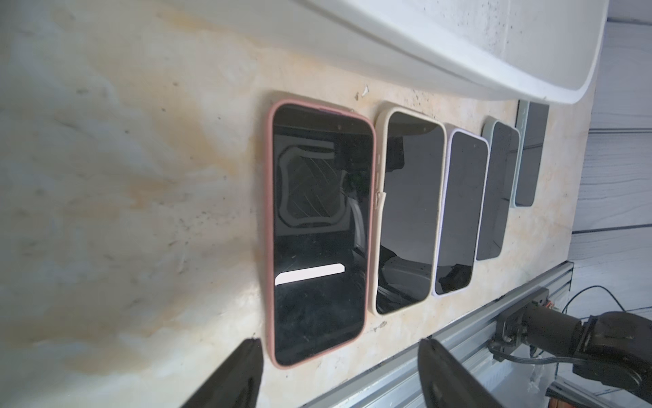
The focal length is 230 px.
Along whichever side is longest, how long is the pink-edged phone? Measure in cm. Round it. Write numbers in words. Fifteen centimetres
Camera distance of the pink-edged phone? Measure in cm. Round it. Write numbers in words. Fourteen centimetres
